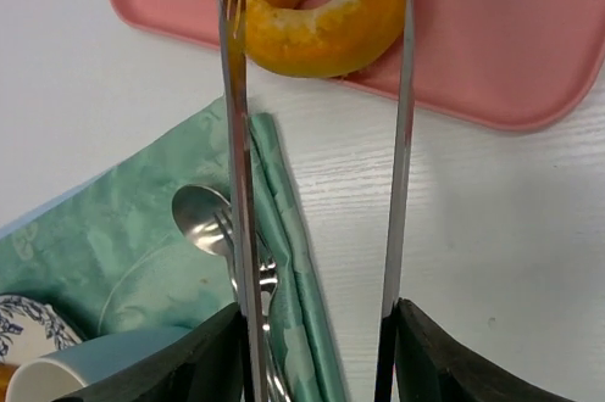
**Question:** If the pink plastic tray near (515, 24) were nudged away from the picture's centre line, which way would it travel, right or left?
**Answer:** right

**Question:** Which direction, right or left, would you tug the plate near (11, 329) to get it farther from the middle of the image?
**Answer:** left

